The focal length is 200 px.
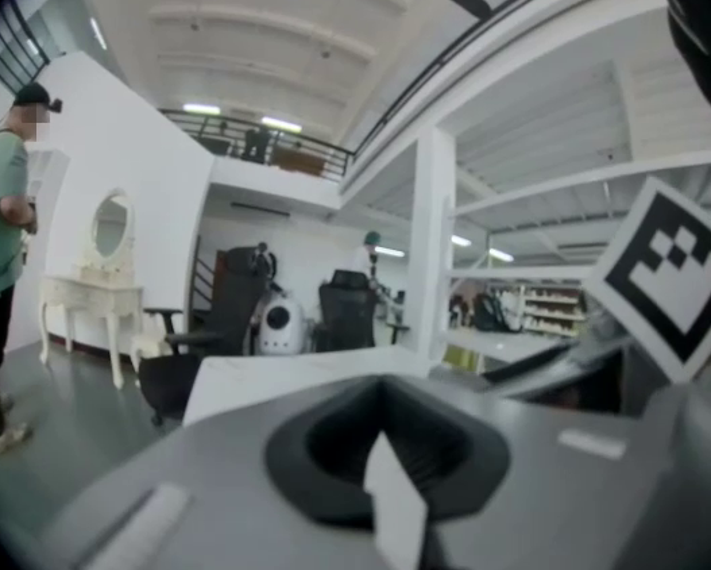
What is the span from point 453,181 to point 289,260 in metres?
3.497

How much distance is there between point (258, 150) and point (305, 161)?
0.867 m

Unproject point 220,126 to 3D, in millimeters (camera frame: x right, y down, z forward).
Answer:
(-2501, -2774, 2747)

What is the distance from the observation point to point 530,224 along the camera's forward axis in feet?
3.765

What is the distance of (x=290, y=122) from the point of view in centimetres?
488.3

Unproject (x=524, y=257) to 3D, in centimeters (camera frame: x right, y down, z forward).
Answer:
(507.3, -80.0, 490.9)

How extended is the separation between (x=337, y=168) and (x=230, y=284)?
351.7 centimetres

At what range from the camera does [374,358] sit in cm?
67.3

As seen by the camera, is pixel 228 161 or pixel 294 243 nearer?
pixel 228 161

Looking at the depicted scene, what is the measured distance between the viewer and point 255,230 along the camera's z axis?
3.825 meters

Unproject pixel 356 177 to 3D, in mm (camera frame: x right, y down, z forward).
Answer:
(-4, -1555, 2728)

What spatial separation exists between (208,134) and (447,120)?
12.678 ft

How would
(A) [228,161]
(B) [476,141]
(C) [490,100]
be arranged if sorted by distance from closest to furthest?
(C) [490,100], (B) [476,141], (A) [228,161]

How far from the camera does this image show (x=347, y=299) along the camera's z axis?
1644mm

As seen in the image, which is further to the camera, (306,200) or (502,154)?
(306,200)

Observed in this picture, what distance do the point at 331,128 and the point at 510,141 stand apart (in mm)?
5653

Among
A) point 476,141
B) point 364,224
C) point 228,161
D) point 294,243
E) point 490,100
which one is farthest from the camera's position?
point 364,224

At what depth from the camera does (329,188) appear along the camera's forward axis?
131.58 inches

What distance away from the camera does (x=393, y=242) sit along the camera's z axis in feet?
19.760

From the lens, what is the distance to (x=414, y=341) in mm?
1307

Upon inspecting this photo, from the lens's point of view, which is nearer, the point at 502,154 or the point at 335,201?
the point at 502,154

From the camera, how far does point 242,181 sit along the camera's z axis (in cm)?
279.1

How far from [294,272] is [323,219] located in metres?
1.316
